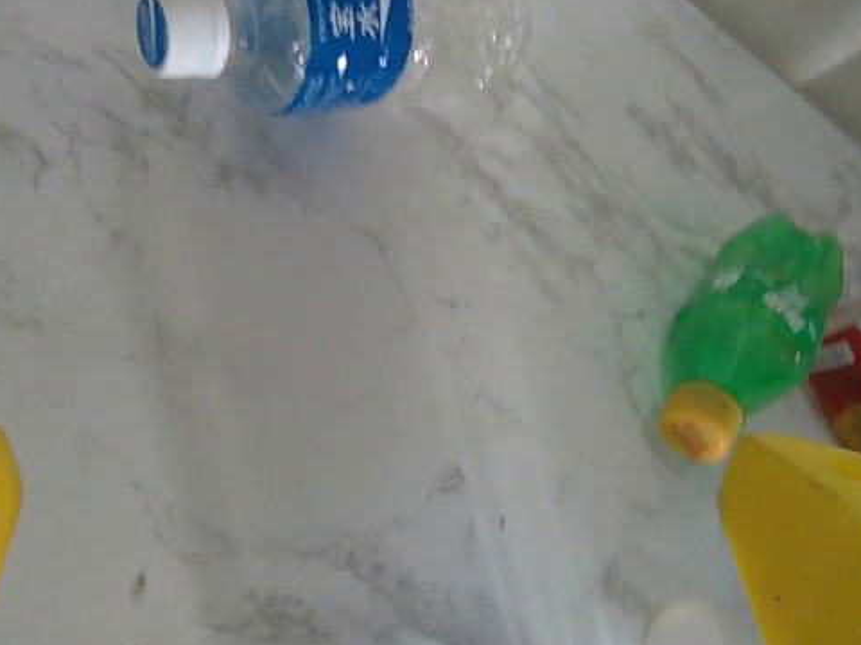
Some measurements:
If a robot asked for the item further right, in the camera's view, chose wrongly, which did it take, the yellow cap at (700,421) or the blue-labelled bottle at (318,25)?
The blue-labelled bottle
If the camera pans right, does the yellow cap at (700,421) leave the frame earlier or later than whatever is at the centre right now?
Later
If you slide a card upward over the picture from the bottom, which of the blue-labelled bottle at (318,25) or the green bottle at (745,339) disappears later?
The blue-labelled bottle
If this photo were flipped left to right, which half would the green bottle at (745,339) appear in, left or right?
Left
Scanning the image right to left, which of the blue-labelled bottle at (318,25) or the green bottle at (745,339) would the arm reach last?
The blue-labelled bottle
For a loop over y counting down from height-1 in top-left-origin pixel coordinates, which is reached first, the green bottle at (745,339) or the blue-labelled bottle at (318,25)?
The green bottle
